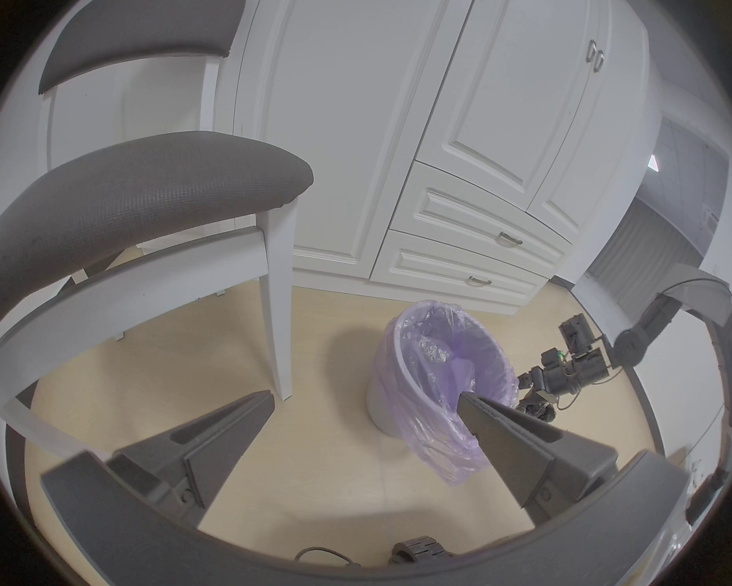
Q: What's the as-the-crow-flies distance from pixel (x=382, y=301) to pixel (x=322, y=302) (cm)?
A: Roughly 20.7 centimetres in a straight line.
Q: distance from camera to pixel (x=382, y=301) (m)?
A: The depth is 0.703 metres.
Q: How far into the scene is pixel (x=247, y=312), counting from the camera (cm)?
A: 51.7 centimetres, roughly.
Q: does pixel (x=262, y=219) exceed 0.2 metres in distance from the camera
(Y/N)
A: N
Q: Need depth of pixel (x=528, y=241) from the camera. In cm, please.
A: Estimated at 57.4 centimetres.
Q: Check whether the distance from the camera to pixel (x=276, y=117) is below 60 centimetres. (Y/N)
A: Y
